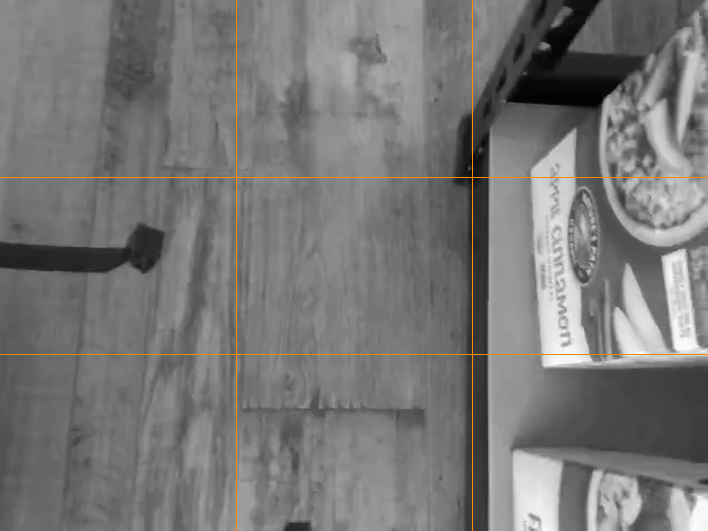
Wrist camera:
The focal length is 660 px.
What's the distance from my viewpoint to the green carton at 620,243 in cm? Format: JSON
{"value_cm": 29.7}
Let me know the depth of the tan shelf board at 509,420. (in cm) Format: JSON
{"value_cm": 40.2}
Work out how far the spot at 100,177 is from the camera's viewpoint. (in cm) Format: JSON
{"value_cm": 50.3}
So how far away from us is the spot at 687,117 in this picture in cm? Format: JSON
{"value_cm": 24.9}
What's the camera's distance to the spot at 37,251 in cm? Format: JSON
{"value_cm": 49.1}
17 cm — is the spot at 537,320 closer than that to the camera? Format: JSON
{"value": false}
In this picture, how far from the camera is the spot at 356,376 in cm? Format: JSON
{"value_cm": 48.0}
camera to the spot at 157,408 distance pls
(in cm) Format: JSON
{"value_cm": 47.0}
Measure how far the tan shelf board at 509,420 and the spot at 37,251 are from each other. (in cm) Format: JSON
{"value_cm": 35.4}
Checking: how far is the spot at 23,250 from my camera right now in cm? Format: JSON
{"value_cm": 49.1}
